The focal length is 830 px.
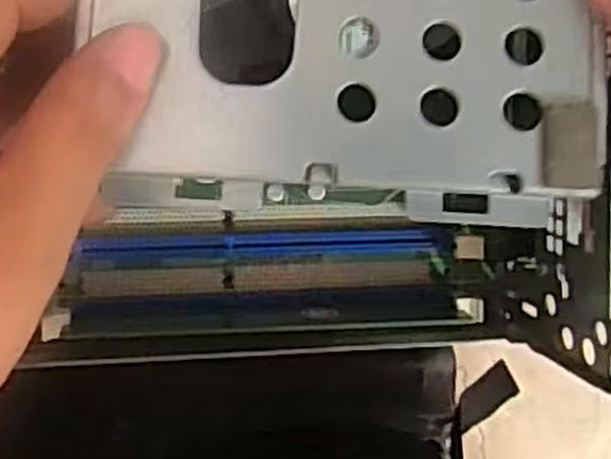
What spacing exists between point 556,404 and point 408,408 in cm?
71.0

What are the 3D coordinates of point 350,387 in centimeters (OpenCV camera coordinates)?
(2.3, 8.1, 45.3)

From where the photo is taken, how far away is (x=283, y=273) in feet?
0.973

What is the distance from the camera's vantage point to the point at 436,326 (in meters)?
0.294

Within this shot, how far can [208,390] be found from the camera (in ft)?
1.421

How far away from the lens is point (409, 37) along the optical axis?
0.196 m

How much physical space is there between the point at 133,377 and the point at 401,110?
269 mm

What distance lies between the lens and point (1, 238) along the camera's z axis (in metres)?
0.171

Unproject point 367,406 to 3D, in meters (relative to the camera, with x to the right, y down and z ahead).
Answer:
(0.032, 0.091, 0.455)

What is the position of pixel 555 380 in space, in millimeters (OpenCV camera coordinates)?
(317, 188, 1102)

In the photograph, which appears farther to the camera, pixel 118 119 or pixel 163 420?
pixel 163 420

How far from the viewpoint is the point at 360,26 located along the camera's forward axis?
0.196 metres

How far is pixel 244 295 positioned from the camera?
29.5 centimetres

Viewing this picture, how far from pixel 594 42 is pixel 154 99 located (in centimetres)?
10.6

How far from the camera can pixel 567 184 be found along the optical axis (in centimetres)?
19.7

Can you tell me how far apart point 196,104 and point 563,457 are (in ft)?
3.490

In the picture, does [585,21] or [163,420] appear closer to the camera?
[585,21]

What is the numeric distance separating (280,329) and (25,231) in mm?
139

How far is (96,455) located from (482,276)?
0.212m

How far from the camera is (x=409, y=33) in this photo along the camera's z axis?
0.196m
